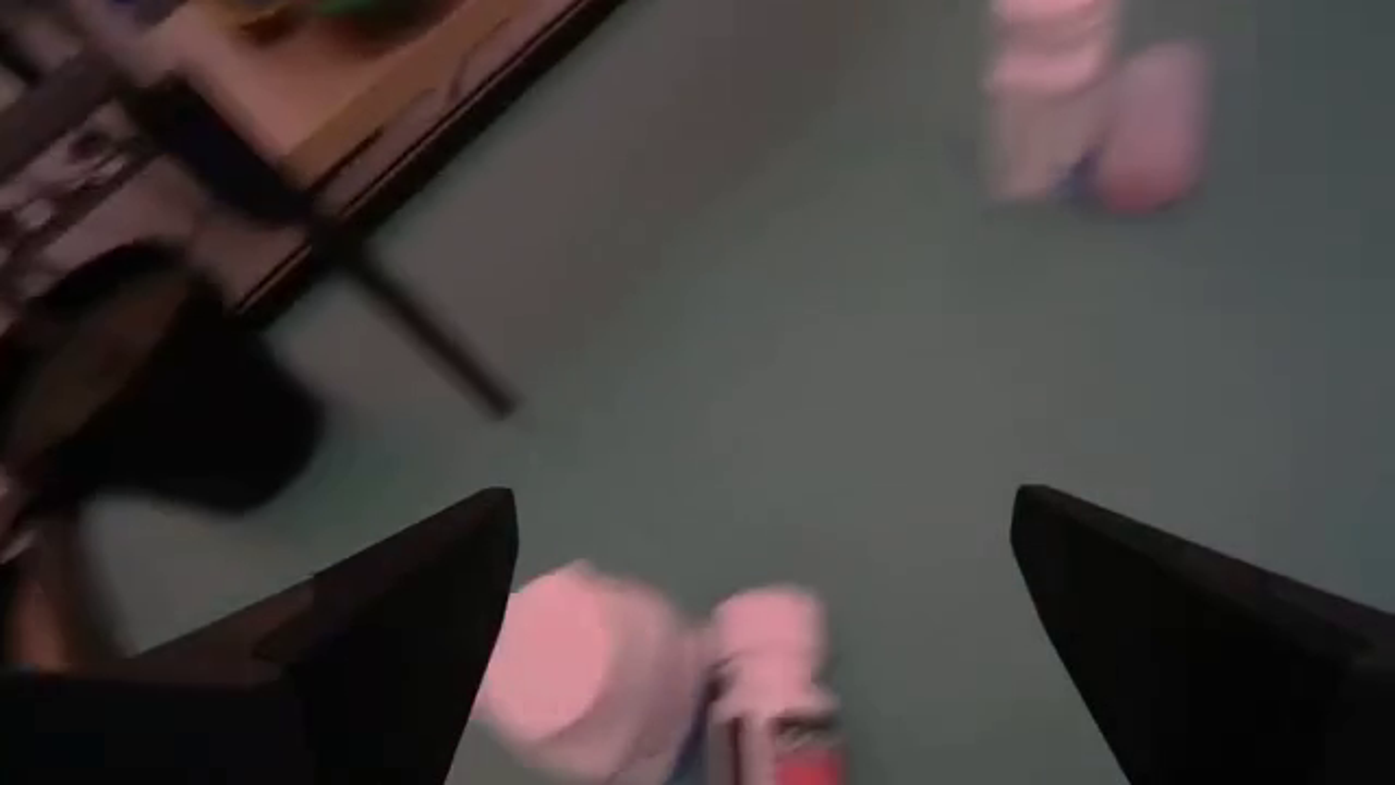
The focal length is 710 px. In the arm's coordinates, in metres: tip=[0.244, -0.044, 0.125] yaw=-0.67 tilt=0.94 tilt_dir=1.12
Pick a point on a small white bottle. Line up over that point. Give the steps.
Small white bottle: at (772, 718)
Spot straight below the gripper: (863, 685)
Gap right in the image ≈ -0.023 m
Gap up in the image ≈ -0.013 m
Image right, in the arm's axes = (cos(yaw), sin(yaw)) = (cos(-0.67), sin(-0.67)) = (0.784, -0.621)
Image up, in the arm's axes = (-sin(yaw), cos(yaw)) = (0.621, 0.784)
Move = gap right × image right + gap up × image up = -0.023 × (0.784, -0.621) + (-0.013) × (0.621, 0.784) = (-0.026, 0.004) m
New position = tip + move = (0.244, -0.044) + (-0.026, 0.004) = (0.218, -0.040) m
Length of the move = √((-0.026)² + 0.004²) = 0.026 m
Lined up before the move (within 0.02 m)? 0.026 ≥ 0.02, so no
